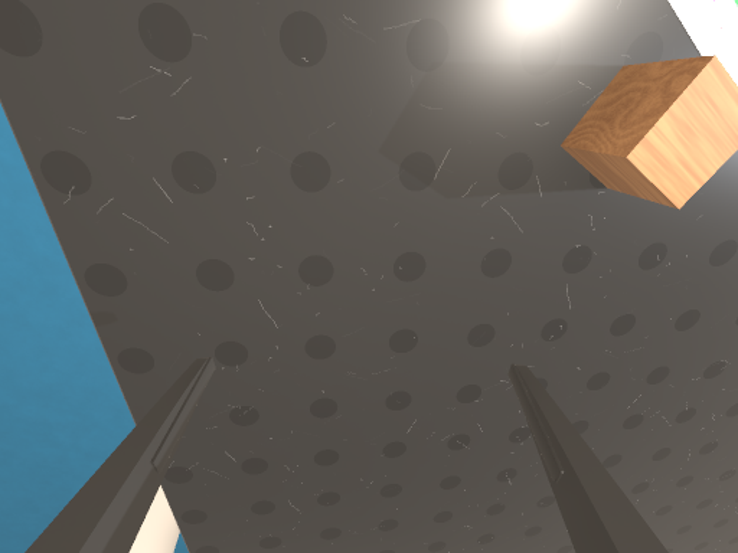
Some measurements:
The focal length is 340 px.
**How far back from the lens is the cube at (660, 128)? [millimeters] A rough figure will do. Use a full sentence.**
The cube at (660, 128) appears at a camera distance of 117 mm.

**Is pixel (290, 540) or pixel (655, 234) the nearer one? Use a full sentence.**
Of pixel (290, 540) and pixel (655, 234), the shallower in depth is pixel (655, 234).

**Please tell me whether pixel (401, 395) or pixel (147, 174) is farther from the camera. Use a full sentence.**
In this photo, of pixel (401, 395) and pixel (147, 174), the more distant one is pixel (401, 395).

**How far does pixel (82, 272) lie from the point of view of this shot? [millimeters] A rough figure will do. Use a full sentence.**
In this image, the depth of pixel (82, 272) is roughly 148 mm.

